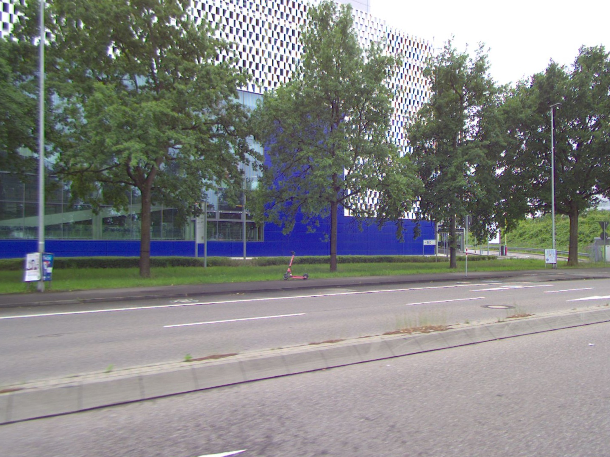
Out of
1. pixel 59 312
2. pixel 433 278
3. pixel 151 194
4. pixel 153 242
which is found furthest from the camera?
pixel 153 242

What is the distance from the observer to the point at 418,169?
2726 cm

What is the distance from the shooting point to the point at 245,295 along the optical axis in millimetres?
12642

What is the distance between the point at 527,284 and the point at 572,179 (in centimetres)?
1843

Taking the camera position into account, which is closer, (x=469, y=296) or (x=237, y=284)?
(x=469, y=296)

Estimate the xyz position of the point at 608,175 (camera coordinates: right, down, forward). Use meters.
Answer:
(21.47, -3.61, 28.79)

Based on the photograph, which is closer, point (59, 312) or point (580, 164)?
point (59, 312)

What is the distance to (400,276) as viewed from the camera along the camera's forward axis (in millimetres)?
18291

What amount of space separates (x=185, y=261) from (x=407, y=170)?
14.9 metres

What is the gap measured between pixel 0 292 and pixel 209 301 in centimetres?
694

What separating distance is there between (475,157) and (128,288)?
1977 cm

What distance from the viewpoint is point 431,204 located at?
26148 millimetres

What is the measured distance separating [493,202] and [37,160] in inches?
1045

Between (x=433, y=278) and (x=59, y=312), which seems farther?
(x=433, y=278)

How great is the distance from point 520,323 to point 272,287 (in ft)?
31.9

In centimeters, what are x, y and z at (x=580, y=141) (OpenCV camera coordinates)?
(1836, -559, 2722)

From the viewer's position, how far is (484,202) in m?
29.9

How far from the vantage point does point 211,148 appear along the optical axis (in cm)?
1995

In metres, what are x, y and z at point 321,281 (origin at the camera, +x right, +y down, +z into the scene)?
(0.65, 2.00, 16.30)

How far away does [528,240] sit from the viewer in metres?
77.8

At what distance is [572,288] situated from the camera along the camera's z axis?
43.9ft

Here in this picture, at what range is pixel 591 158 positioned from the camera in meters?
26.5

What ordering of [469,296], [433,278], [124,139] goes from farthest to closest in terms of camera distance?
[433,278] → [124,139] → [469,296]
